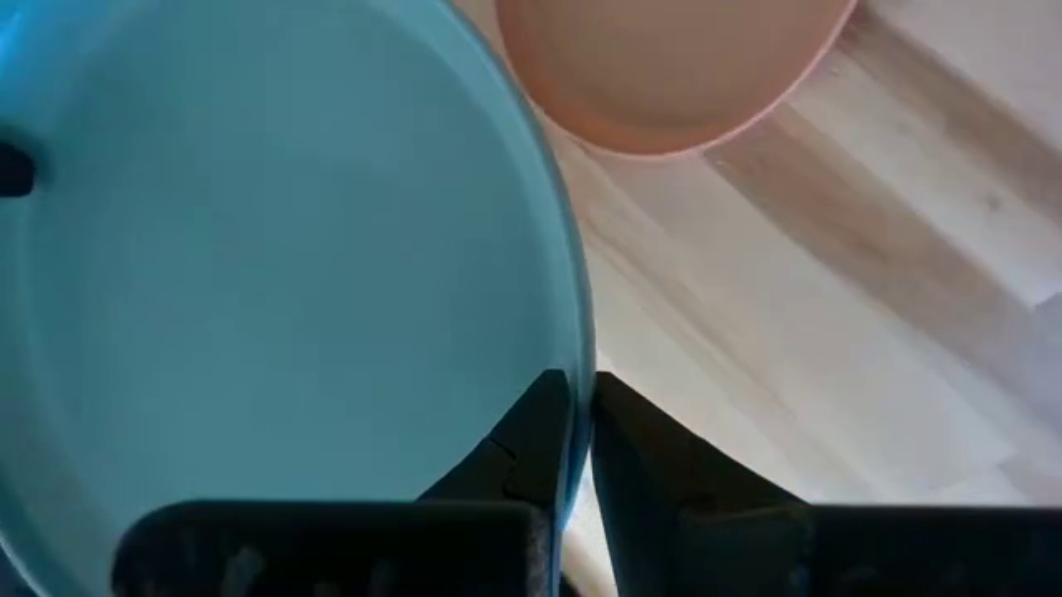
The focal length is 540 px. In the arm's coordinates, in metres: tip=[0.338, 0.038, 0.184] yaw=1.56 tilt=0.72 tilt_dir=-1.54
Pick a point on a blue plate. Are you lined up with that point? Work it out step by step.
Blue plate: at (292, 279)
Spot straight below the gripper: (837, 227)
Gap right in the image: about -0.081 m
Gap up in the image: about 0.012 m, after correcting for the viewing angle (in raw pixels, the point is below the landing spot)
Image right, in the arm's axes = (cos(yaw), sin(yaw)) = (cos(1.56), sin(1.56)) = (0.011, 1.000)
Image up, in the arm's axes = (-sin(yaw), cos(yaw)) = (-1.000, 0.011)
Move = gap right * image right + gap up * image up = -0.081 * (0.011, 1.000) + 0.012 * (-1.000, 0.011) = (-0.013, -0.081) m
New position = tip + move = (0.338, 0.038) + (-0.013, -0.081) = (0.325, -0.043) m
Length of the move = sqrt((-0.013)^2 + (-0.081)^2) = 0.082 m
Lined up (within 0.02 m)? 0.082 >= 0.02, so no
